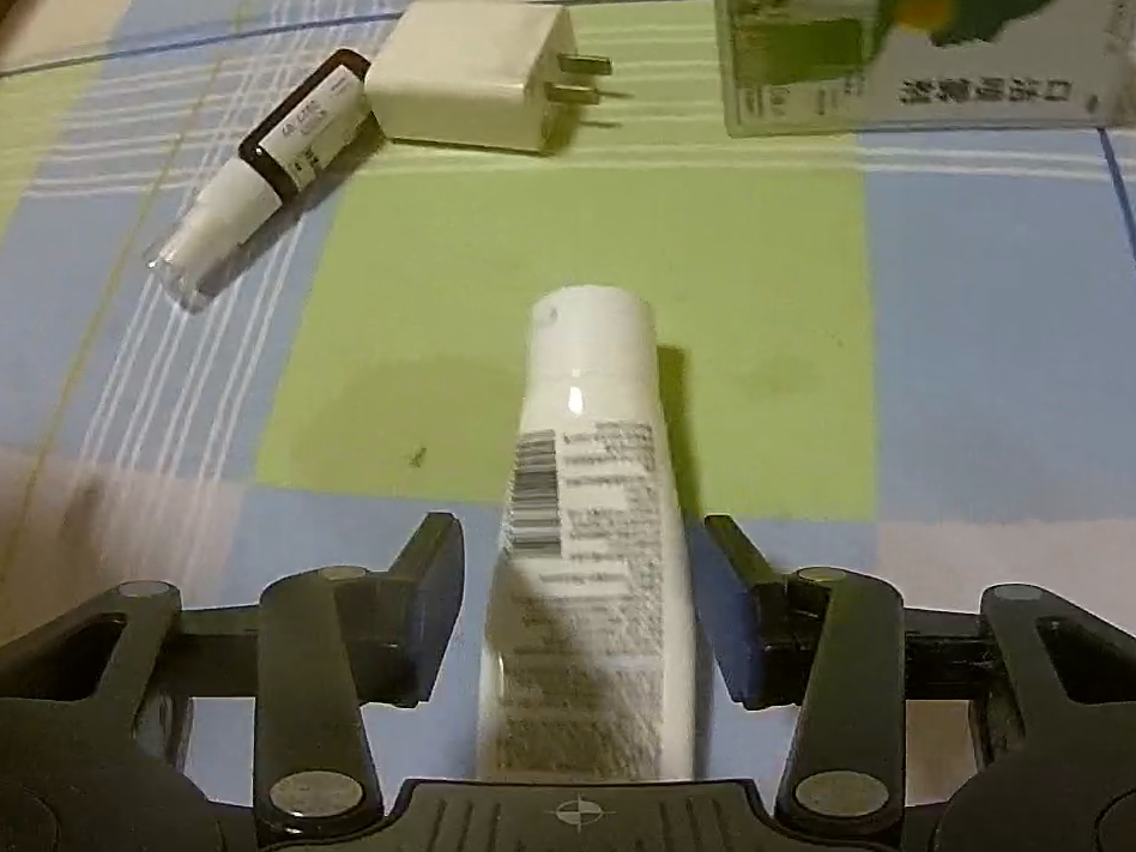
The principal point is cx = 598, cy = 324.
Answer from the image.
Relative to the camera, what is the 3D location of the white charger plug? Give three values in millimetres along the axes x right, y down, z forward.
(-34, -70, 245)
Write the position of the white tube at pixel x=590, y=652 relative to the camera as x, y, z, in millimetres, using the axes x right, y down, z forward.
(1, 49, 128)
